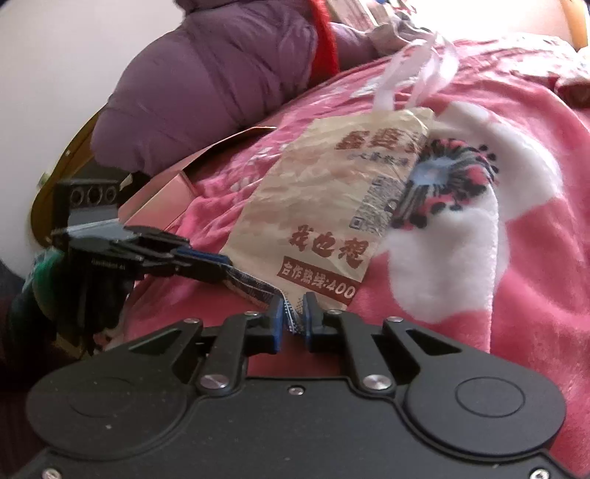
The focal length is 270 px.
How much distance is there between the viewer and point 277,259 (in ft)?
0.682

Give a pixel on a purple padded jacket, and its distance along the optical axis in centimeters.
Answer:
(207, 74), 62.6 centimeters

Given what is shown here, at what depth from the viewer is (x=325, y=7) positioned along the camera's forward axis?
0.652 meters

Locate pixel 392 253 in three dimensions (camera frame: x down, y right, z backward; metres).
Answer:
(0.009, 0.056, -0.156)

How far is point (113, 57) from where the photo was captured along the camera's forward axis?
4.079 ft

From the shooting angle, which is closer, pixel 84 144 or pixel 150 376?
pixel 150 376

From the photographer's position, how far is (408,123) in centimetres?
21.6

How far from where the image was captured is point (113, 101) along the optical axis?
0.582 metres

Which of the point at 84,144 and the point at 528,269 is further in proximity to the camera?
the point at 84,144

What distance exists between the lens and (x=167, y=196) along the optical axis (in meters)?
0.426

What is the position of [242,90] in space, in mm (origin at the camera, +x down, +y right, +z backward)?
(-415, -154, -686)

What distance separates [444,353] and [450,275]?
0.054 metres

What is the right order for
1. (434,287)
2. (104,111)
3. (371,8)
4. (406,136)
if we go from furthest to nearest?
(371,8), (104,111), (406,136), (434,287)

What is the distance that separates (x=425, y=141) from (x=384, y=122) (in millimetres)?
46

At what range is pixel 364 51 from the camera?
815mm

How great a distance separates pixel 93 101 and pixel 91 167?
1.807ft

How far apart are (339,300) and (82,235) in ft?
0.795

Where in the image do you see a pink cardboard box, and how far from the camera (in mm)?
[166,192], 423 mm

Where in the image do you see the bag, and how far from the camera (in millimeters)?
[325, 206], 208 millimeters

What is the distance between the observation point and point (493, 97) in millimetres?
222
